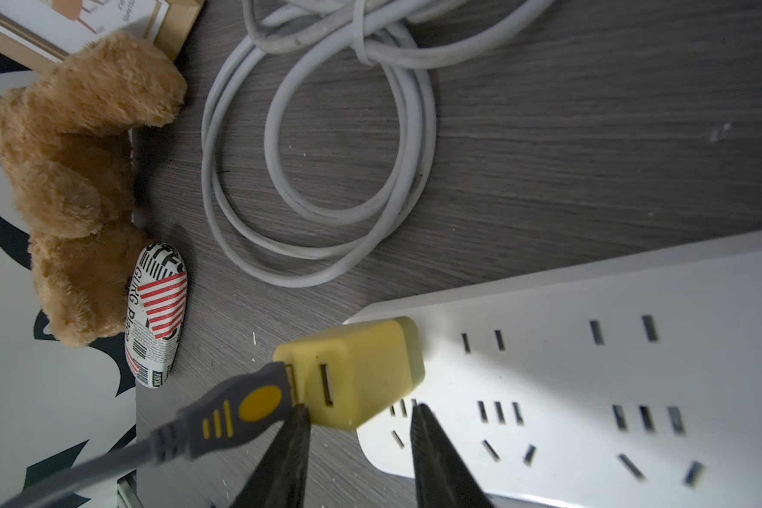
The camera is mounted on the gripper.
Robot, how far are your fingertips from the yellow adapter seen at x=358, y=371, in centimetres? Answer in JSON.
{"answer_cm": 1.6}
